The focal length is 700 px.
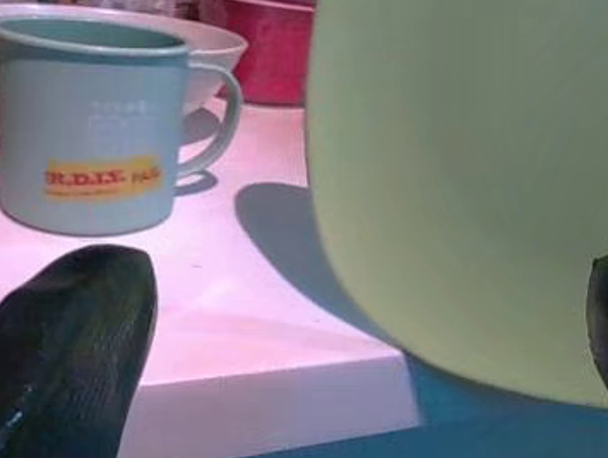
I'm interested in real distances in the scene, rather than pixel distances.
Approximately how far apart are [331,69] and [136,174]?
0.355 ft

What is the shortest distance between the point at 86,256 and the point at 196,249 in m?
0.212

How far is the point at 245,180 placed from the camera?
0.399m

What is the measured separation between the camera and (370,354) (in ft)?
0.814

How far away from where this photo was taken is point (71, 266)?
0.090 m

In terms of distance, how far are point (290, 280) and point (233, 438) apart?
0.251 ft

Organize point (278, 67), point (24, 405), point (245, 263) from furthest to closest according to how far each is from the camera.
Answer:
point (278, 67) → point (245, 263) → point (24, 405)

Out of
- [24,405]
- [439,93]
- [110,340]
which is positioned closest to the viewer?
[24,405]

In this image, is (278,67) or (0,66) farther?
(278,67)

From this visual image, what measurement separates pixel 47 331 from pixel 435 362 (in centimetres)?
18.0

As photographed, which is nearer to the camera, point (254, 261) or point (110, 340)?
point (110, 340)

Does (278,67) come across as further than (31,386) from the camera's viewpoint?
Yes

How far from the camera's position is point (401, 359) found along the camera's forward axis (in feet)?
0.828

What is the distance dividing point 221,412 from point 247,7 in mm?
385

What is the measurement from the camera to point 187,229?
0.326 metres

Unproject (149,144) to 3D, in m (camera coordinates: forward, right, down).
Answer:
(0.301, -0.066, -0.036)

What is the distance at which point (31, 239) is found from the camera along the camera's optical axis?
292 mm

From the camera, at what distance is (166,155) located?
1.029 feet

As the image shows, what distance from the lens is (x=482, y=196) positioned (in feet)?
0.788

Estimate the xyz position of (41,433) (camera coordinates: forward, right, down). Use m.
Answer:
(0.066, -0.024, 0.019)

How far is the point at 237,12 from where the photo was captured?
543 millimetres

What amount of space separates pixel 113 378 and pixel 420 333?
0.545 feet

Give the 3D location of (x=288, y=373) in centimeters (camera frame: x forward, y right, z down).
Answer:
(23.4, -0.5, 4.8)
